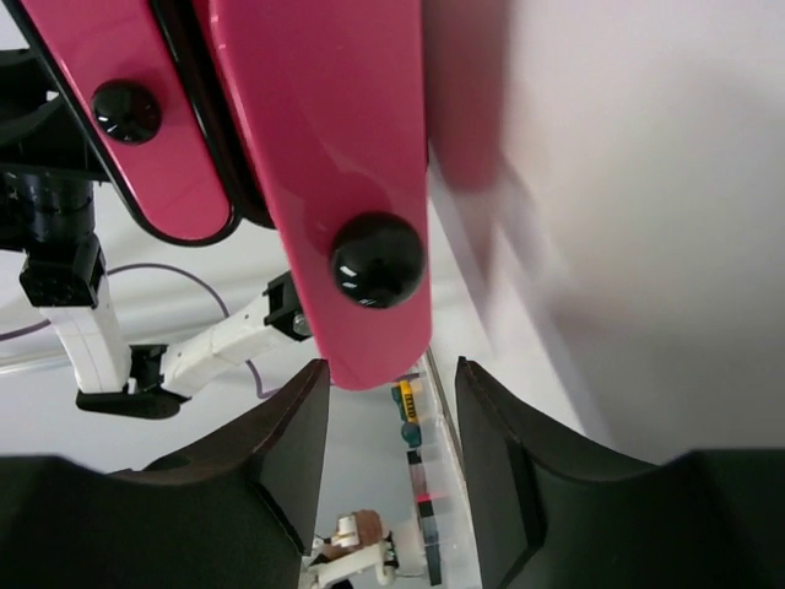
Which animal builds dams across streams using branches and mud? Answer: A beaver
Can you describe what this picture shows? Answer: A dark two-fingered gripper reaches toward a glossy pink panel with a round black knob, with another pink panel and knob beside it and a white jointed arm in the background.
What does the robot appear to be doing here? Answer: Reaching for a black knob
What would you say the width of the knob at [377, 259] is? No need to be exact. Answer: 3 centimetres.
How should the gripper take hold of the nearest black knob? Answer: Close one finger on each side
